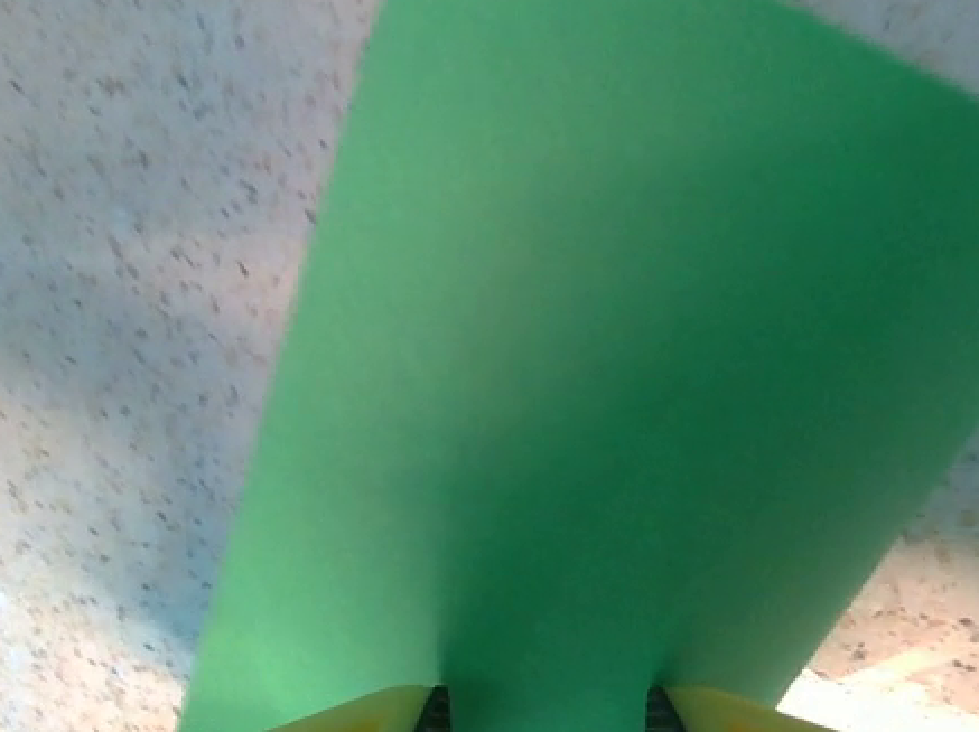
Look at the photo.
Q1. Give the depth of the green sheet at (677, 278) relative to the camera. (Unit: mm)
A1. 108

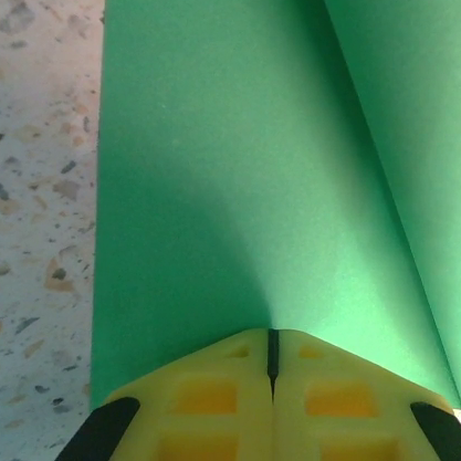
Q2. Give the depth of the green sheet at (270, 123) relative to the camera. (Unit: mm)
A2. 78

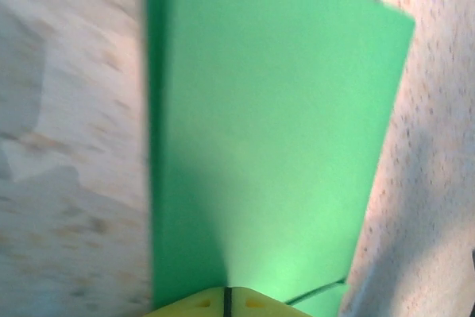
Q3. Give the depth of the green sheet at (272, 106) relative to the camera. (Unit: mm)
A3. 87

